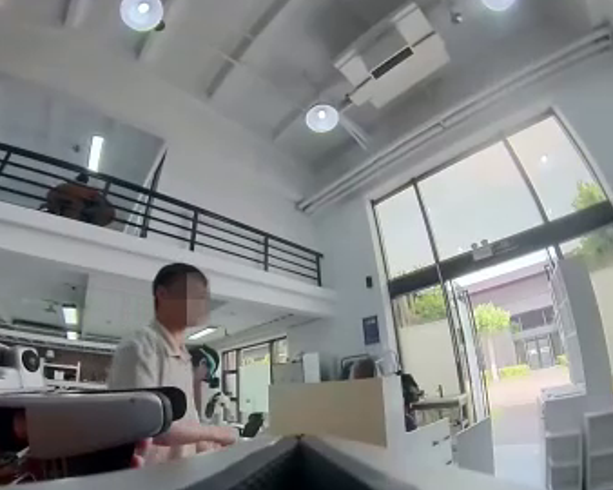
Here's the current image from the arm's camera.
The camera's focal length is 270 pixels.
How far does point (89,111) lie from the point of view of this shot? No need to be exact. 337 centimetres
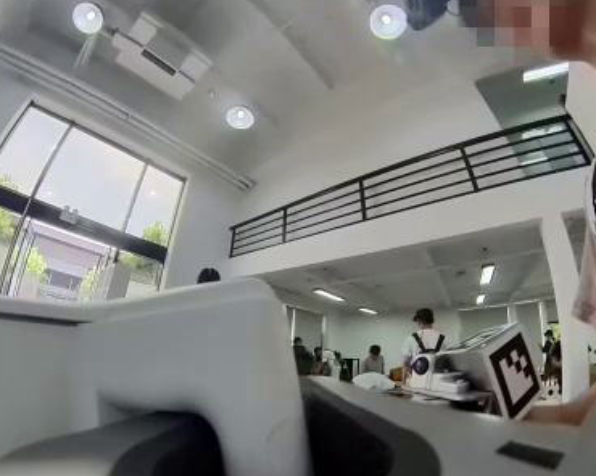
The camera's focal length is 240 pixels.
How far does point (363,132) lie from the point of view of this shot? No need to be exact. 351 centimetres
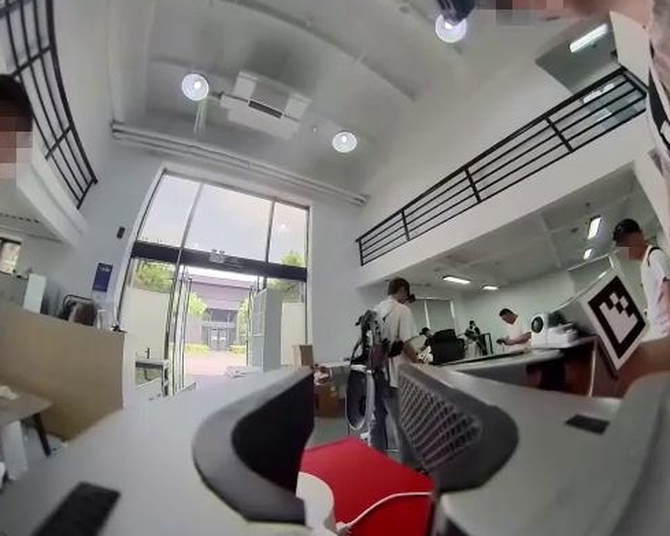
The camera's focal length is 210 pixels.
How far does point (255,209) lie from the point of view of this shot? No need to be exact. 389 centimetres
